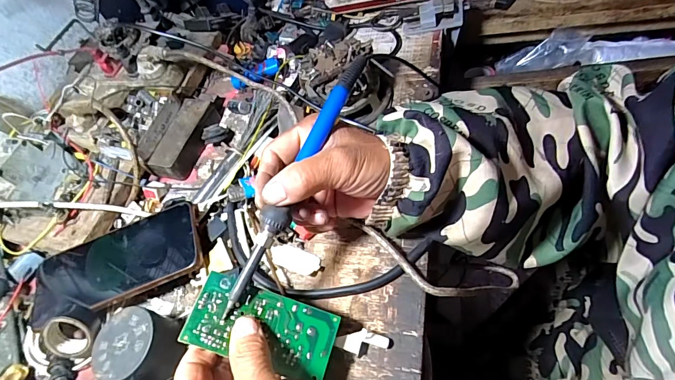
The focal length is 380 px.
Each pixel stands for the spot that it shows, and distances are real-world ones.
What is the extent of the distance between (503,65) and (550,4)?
10.2 centimetres

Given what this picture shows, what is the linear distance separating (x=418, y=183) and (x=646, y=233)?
203mm

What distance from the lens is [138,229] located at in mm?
382

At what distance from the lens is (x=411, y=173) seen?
284 mm

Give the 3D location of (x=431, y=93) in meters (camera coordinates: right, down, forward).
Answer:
(0.105, -0.108, 0.432)

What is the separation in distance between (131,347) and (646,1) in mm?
677

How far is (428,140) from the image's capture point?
272 mm

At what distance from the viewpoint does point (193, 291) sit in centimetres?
36.6

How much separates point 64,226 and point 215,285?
9.90 inches

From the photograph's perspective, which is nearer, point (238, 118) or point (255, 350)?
point (255, 350)

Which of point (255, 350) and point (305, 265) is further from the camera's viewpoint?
point (305, 265)

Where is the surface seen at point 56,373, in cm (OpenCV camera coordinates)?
(-24.1, 15.7, 32.7)

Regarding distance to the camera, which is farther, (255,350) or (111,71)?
(111,71)

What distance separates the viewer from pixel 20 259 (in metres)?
0.420

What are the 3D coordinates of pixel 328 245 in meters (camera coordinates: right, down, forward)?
(-0.009, 0.052, 0.358)

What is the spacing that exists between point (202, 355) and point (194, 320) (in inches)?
0.99

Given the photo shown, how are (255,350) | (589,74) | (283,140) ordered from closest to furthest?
(255,350) < (283,140) < (589,74)

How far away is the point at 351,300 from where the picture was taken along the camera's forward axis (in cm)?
32.5

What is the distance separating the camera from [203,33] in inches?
22.34

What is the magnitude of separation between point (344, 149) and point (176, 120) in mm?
292

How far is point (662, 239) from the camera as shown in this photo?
30.7cm

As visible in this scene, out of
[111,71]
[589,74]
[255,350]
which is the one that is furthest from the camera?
[111,71]

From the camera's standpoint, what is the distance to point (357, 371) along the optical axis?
29.3 cm
